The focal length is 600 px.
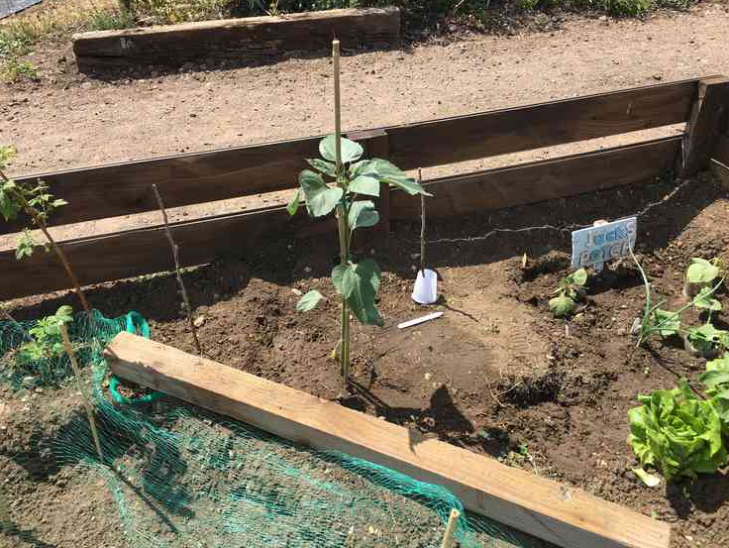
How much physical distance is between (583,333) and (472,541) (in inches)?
50.0

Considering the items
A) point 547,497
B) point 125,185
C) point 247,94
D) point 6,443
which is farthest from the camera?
point 247,94

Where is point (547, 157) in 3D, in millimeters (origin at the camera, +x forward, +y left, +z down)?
(4407, -1344, -860)

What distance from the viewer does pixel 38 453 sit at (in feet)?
7.93

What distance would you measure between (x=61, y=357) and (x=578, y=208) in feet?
9.49

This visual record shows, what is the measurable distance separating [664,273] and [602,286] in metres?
0.39

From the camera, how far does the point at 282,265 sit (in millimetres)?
3183

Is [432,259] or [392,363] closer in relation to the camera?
[392,363]

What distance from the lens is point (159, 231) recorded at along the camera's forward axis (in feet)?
9.74

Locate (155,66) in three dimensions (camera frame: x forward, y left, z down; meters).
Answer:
(5.83, 2.04, -2.02)

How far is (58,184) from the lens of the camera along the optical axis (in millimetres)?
2792

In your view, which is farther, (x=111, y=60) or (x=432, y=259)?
(x=111, y=60)

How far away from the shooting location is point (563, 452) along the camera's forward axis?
246 centimetres

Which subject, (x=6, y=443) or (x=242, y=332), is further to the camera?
(x=242, y=332)

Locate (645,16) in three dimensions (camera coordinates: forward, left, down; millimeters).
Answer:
(6795, -3187, -2922)

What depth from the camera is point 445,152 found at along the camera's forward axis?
3.25 m

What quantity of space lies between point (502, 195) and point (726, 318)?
51.3 inches

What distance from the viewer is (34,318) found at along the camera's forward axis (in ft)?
9.74

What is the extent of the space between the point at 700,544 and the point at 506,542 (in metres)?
0.70

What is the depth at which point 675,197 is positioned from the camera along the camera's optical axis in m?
3.63

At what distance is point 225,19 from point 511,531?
19.4 ft

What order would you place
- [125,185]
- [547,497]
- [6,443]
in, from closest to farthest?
[547,497] < [6,443] < [125,185]

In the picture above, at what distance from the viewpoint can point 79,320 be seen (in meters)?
2.90
